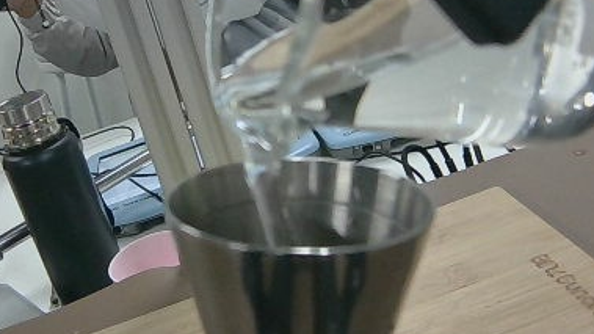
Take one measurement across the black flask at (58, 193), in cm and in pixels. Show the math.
Actual size ≈ 6.6 cm
Edge pixels: (21, 208), (91, 180)
Apparent size = √((91 - 21)² + (208 - 180)²) = 75 px
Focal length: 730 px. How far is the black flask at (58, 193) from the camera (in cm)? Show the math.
Distance = focal length · actual size / apparent size = 730 · 6.6 / 75 = 64.2 cm
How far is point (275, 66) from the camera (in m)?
0.16
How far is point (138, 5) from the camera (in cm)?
46.0
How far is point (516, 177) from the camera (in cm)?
53.6
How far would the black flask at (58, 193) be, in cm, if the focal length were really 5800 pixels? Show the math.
Distance = focal length · actual size / apparent size = 5800 · 6.6 / 75 = 510.4 cm
